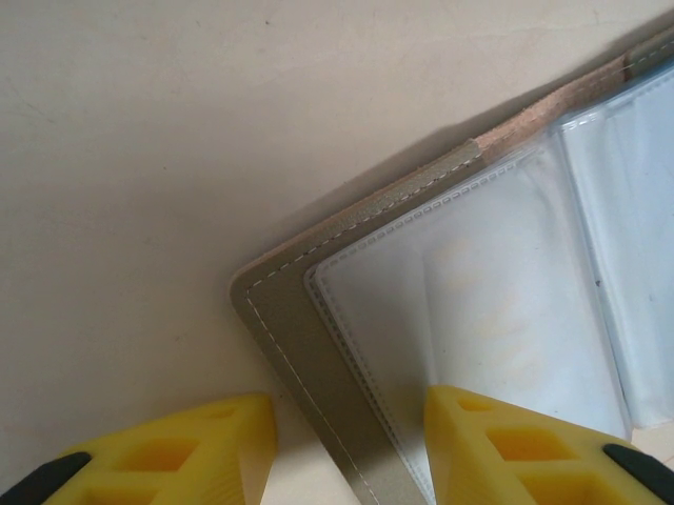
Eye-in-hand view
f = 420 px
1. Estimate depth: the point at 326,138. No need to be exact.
0.08 m
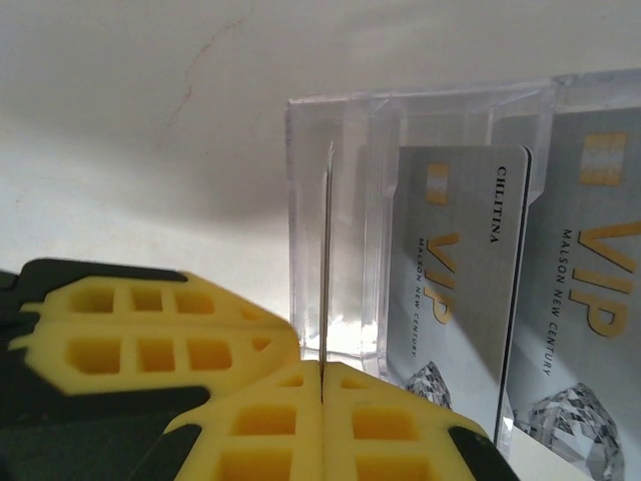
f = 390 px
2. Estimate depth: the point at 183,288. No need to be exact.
0.11 m
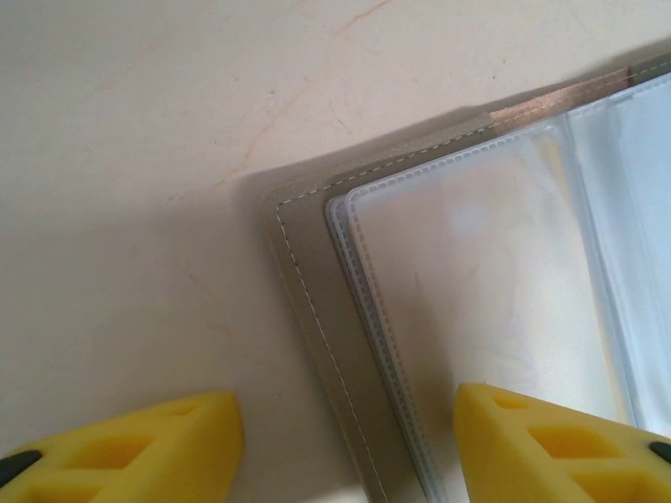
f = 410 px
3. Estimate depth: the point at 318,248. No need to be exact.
0.09 m
